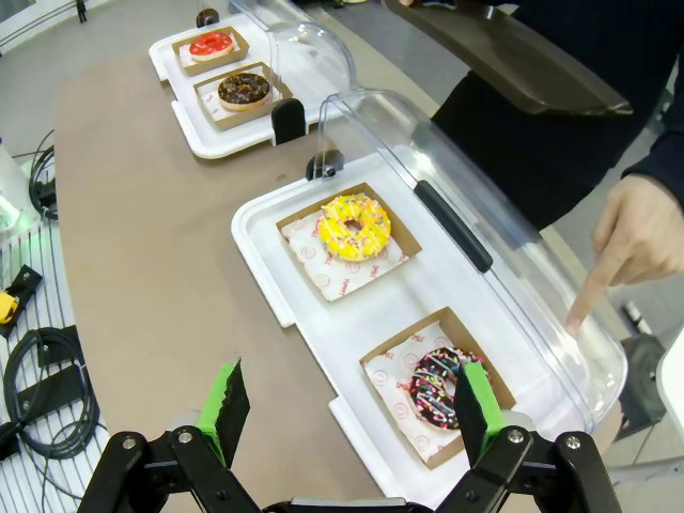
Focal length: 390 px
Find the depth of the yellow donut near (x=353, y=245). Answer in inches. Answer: The camera is 19.1 in from the yellow donut near (x=353, y=245).
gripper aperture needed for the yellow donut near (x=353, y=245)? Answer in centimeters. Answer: My estimate is 9.2 cm.
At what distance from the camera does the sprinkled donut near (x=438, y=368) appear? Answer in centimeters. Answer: The camera is 40.4 cm from the sprinkled donut near (x=438, y=368).
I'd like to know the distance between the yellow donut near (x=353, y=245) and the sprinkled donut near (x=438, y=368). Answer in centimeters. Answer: Best guess: 18.4 cm.
